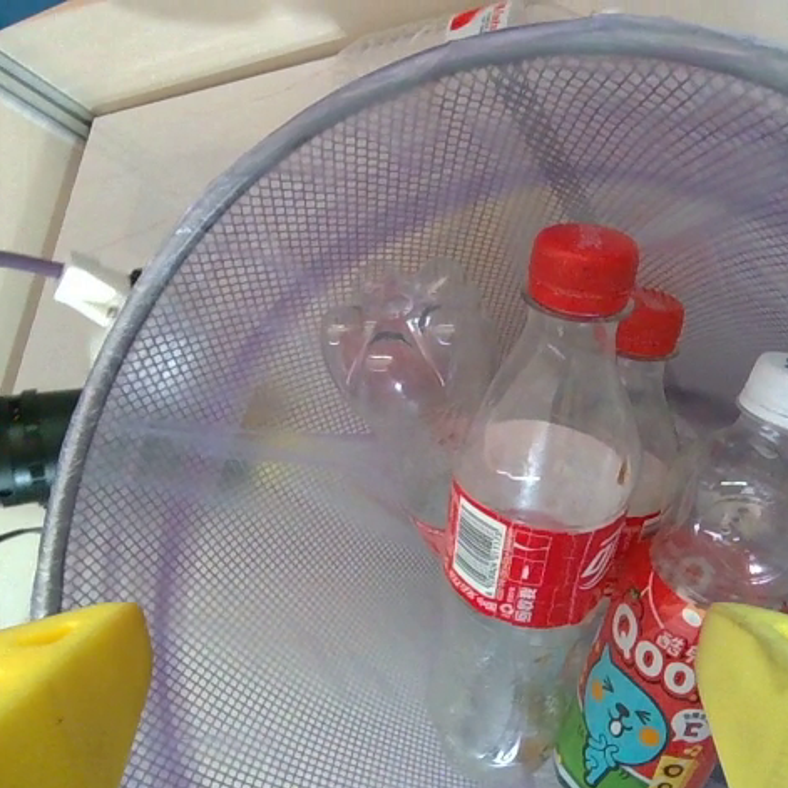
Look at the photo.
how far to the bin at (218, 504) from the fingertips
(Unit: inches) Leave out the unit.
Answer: 7.0
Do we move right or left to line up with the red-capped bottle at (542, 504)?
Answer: right
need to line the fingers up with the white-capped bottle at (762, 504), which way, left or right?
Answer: right
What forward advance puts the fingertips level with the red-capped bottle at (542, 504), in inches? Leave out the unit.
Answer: 3.9
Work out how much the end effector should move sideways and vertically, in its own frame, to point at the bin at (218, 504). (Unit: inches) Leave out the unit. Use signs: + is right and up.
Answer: -3.1, -3.0
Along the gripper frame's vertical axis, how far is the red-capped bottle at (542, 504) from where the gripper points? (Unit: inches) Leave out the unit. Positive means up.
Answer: -1.8
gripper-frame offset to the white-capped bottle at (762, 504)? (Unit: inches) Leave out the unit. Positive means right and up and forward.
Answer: 4.4, -2.1, 4.3
